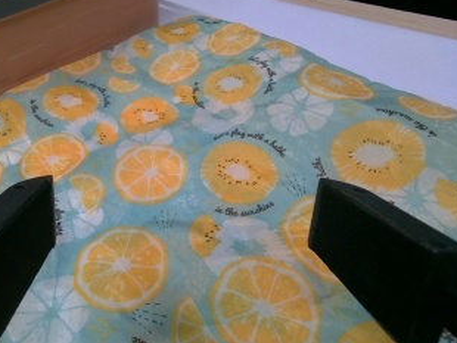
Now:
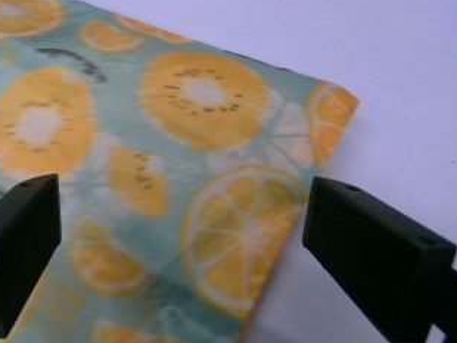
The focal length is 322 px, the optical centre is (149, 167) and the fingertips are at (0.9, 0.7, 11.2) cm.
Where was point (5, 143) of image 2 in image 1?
[346, 162]
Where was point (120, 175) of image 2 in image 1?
[445, 199]
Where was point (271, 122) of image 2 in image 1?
out of view
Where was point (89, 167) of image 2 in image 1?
[417, 188]
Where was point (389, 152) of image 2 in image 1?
out of view
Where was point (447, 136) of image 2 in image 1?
out of view
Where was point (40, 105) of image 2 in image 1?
[378, 143]
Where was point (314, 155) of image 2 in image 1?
out of view
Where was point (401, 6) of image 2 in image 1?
out of view
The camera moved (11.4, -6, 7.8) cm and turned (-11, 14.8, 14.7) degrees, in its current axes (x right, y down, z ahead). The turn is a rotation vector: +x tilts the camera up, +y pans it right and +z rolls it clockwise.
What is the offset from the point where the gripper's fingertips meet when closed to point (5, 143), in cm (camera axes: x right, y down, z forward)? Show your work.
In image 1: (346, 162)
Lens distortion: small
Without the rotation = (346, 162) rotated by (11, -14.8, -14.7) degrees = (236, 67)
Disparity in x = 236 - 5 = 231 px
Pixels from centre = 236 - 149 = 87 px
Depth = (focal length × move right - pixels from centre × move ahead) / disparity = (322 × 11.4 - 87 × 7.8) / 231 = (3670.8 - 678.6) / 231 = 2992.2 / 231 = 13.0 cm
Right of the camera = (x - centre x) × depth / focal length = (5 - 149) × 13.0 / 322 = -5.8 cm
Down from the camera = (y - centre y) × depth / focal length = (143 - 167) × 13.0 / 322 = -1.0 cm
Offset = (right, down, depth) - fingertips = (-5.8, -1.0, 13.0) - (0.9, 0.7, 11.2) = (-6.7, -1.7, 1.8) cm
Between the fingers? no
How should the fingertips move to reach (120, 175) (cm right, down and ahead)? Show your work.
In image 1: (445, 199)
Lens distortion: small
Without the rotation = (445, 199) rotated by (11, -14.8, -14.7) degrees = (315, 82)
Disparity in x = 315 - 120 = 195 px
Pixels from centre = 315 - 149 = 166 px
Depth = (focal length × move right - pixels from centre × move ahead) / disparity = (322 × 11.4 - 166 × 7.8) / 195 = (3670.8 - 1294.8) / 195 = 2376 / 195 = 12.2 cm
Right of the camera = (x - centre x) × depth / focal length = (120 - 149) × 12.2 / 322 = -1.1 cm
Down from the camera = (y - centre y) × depth / focal length = (175 - 167) × 12.2 / 322 = 0.3 cm
Offset = (right, down, depth) - fingertips = (-1.1, 0.3, 12.2) - (0.9, 0.7, 11.2) = (-2.0, -0.4, 1.0) cm
Between the fingers? maybe
